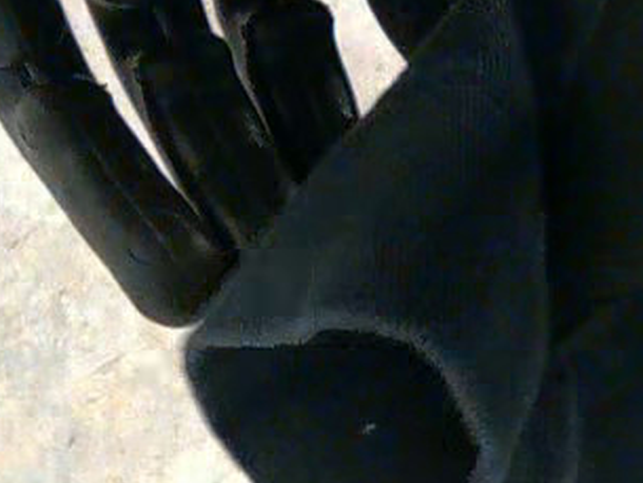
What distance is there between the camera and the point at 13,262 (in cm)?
65.0

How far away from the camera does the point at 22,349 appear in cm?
65.8

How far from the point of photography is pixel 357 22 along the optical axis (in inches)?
28.66

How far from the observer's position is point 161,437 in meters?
0.705

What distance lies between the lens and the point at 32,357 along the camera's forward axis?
2.173 ft

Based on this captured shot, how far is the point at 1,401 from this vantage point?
2.152 ft
